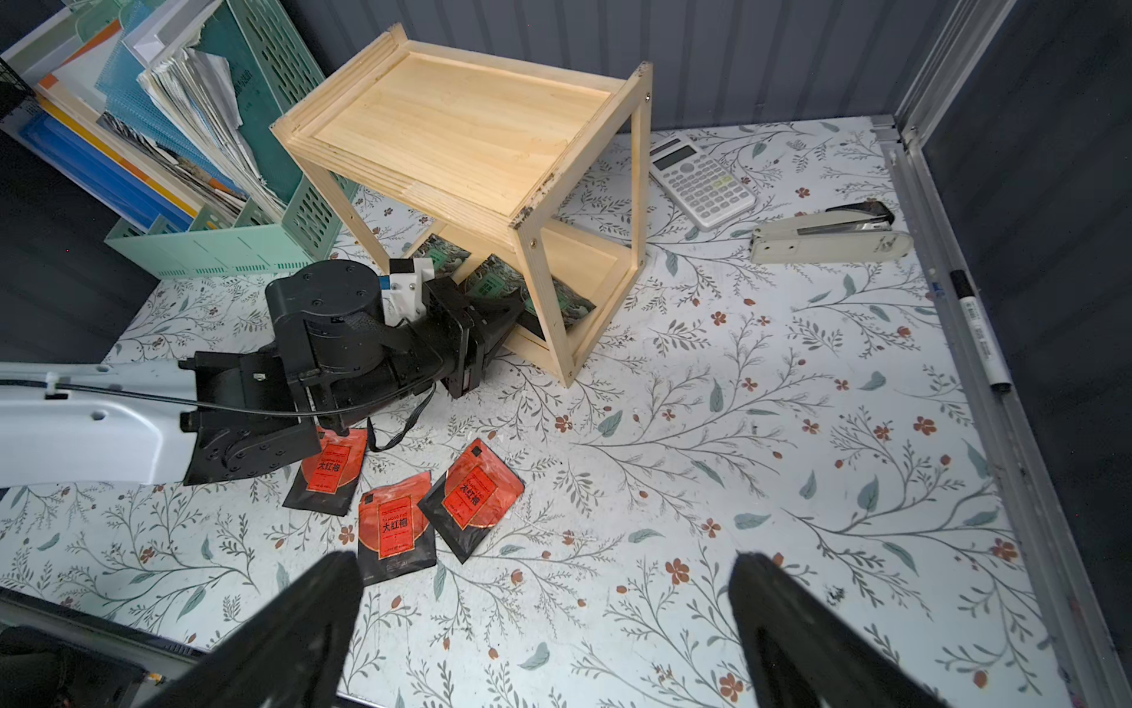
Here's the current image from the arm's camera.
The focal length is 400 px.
> If a pan meant to centre the stapler went the right way but far too far, which edge of the view would the stapler drift toward, right or left?
Left.
> If the image is split into two equal columns numbered 0 and 1 from the right, which holds the stapler, column 0 or column 1?
Column 0.
